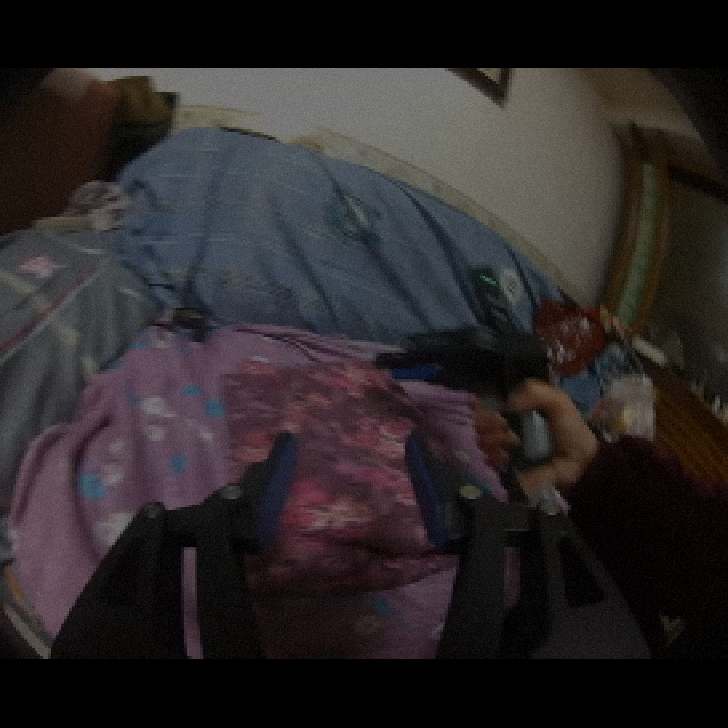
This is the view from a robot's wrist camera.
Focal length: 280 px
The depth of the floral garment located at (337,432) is 25cm.
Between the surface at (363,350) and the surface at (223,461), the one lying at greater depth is the surface at (363,350).
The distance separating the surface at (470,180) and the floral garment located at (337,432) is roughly 109cm.
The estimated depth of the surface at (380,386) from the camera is 36cm.
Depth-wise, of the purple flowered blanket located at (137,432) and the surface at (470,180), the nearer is the purple flowered blanket located at (137,432).
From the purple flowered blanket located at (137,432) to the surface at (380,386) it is 29cm.
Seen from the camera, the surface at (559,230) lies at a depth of 107cm.
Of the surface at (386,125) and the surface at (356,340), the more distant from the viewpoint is the surface at (386,125).
